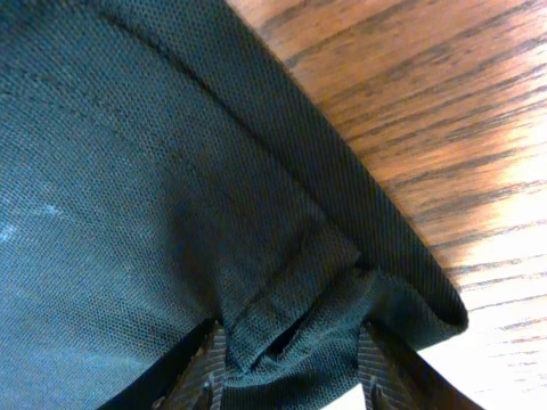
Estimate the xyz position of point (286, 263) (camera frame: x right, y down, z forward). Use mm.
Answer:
(3, 14, 90)

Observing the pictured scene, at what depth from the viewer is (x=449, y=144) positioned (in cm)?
7.4

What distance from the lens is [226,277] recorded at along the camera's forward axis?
0.310 feet

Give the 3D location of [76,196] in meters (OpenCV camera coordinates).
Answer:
(-0.047, -0.002, 0.090)

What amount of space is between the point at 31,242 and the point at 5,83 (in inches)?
1.59

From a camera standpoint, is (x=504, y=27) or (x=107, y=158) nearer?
(x=504, y=27)

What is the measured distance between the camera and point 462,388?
10.3cm

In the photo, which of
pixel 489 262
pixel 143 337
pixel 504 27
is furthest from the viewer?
pixel 143 337

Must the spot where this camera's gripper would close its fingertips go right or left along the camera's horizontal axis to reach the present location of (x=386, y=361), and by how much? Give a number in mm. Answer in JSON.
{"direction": "right", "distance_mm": 18}

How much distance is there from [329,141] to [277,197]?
1.7 cm

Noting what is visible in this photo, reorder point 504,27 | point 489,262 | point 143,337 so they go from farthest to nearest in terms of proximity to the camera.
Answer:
point 143,337 → point 489,262 → point 504,27

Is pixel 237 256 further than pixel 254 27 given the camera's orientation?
Yes

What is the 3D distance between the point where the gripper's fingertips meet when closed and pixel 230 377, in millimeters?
24

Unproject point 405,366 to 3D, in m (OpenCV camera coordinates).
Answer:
(0.024, 0.029, 0.066)

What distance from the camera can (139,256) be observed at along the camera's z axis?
0.096 m

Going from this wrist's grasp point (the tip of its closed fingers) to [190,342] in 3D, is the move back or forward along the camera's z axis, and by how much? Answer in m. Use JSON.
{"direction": "back", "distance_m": 0.017}

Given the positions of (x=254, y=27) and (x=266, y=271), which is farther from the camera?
(x=266, y=271)

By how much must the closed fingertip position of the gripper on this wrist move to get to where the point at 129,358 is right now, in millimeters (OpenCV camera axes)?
(-48, 12, 19)

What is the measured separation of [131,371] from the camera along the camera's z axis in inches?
4.65

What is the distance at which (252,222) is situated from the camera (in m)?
0.087

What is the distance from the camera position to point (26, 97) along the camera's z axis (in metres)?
0.080

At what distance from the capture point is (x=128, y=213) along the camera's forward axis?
0.091 m

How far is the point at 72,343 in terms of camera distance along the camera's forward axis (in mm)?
115

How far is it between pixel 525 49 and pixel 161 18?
0.067 meters

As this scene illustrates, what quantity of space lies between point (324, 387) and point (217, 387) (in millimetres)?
31

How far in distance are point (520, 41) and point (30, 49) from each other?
9.4 cm

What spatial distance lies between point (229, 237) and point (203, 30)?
4.6cm
